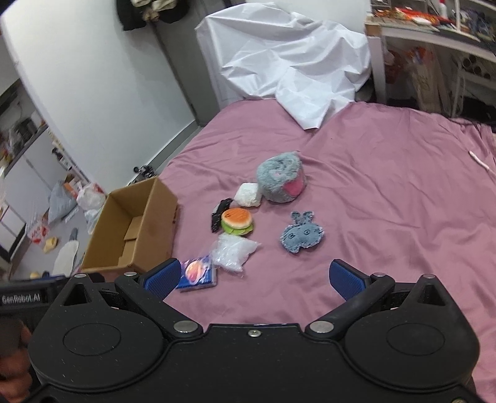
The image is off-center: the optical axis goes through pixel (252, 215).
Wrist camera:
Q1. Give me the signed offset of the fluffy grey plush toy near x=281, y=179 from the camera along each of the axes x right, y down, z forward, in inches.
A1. [1.6, -1.5, 13.8]

